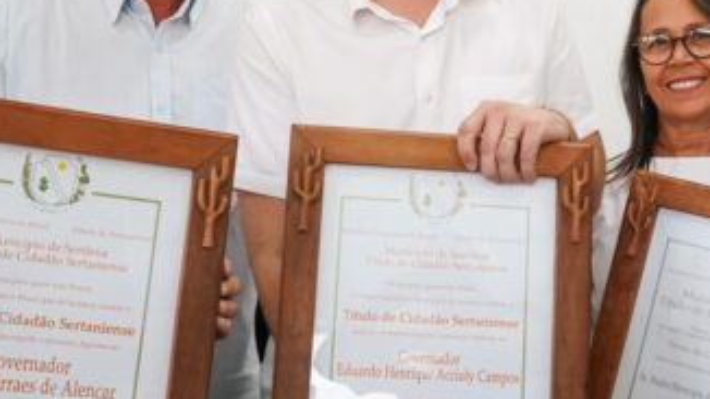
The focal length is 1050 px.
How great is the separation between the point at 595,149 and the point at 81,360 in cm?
73

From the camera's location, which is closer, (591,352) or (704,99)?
(591,352)

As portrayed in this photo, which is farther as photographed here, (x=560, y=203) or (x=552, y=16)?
(x=552, y=16)

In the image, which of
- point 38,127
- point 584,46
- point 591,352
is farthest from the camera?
point 584,46

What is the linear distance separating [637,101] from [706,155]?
18cm

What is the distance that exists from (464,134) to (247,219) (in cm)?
45

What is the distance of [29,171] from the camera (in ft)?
4.33

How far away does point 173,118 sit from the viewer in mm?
2147

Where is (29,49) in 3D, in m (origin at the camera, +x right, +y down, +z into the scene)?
(-0.66, -0.31, 2.16)

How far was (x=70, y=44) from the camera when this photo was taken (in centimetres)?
218

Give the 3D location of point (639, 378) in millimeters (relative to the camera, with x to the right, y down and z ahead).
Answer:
(420, 262, 1557)

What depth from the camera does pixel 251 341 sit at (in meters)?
2.14

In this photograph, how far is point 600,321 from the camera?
158 centimetres

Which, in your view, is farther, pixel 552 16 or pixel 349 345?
pixel 552 16

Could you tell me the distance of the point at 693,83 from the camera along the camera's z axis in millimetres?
1955

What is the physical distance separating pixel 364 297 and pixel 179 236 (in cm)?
25

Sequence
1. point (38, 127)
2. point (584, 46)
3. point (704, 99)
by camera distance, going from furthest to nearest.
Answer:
1. point (584, 46)
2. point (704, 99)
3. point (38, 127)

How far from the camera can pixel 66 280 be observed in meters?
1.33

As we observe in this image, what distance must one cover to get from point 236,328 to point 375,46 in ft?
2.10

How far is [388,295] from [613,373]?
392 millimetres

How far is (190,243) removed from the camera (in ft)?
4.50

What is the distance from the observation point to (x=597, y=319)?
1605mm

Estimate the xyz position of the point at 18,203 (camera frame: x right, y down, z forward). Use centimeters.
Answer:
(-41, 0, 132)
